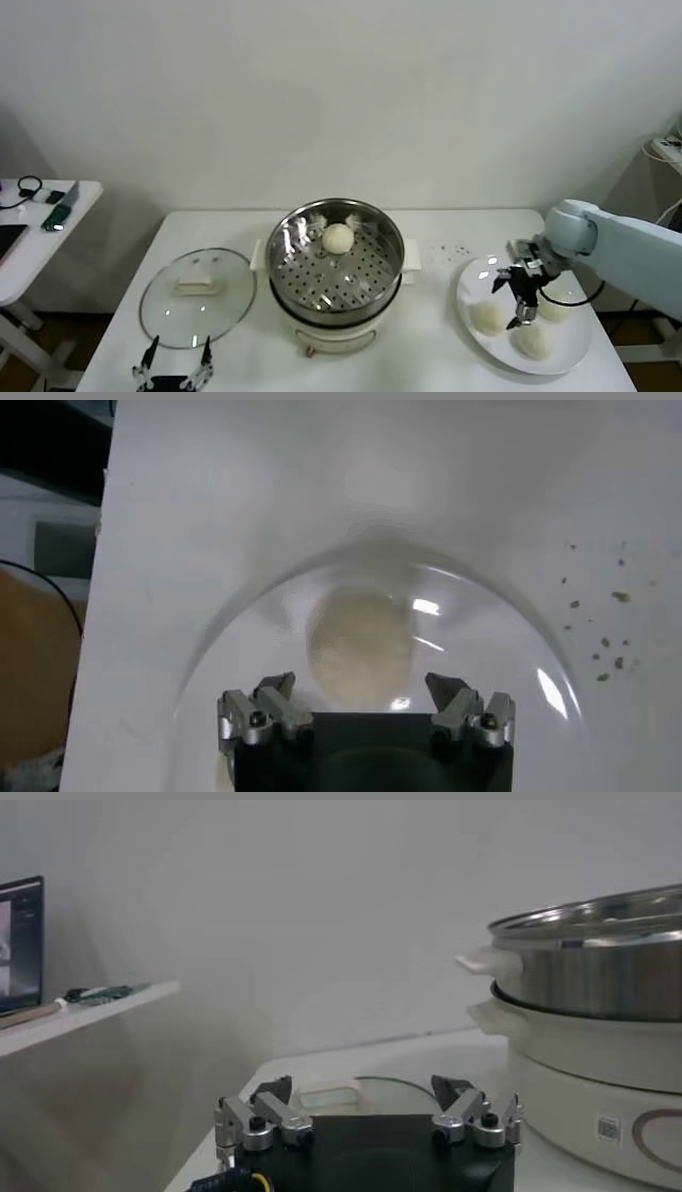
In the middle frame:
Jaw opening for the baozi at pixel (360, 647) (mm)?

Roughly 85 mm

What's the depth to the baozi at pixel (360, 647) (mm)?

Roughly 282 mm

